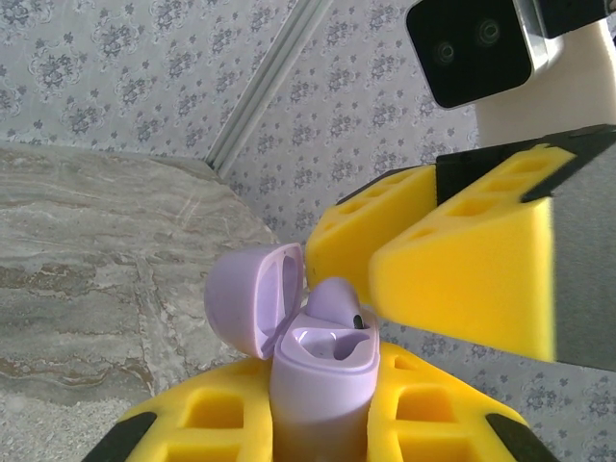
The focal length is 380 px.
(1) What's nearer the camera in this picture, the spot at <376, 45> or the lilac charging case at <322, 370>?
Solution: the lilac charging case at <322, 370>
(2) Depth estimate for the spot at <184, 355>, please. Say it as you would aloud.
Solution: thirty-nine centimetres
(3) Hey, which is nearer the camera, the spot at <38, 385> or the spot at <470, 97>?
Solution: the spot at <470, 97>
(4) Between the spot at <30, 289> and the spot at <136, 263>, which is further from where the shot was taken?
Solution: the spot at <136, 263>
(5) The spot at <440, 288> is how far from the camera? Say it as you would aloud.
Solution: eight centimetres
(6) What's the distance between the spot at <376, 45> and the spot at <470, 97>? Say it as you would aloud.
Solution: sixty-two centimetres
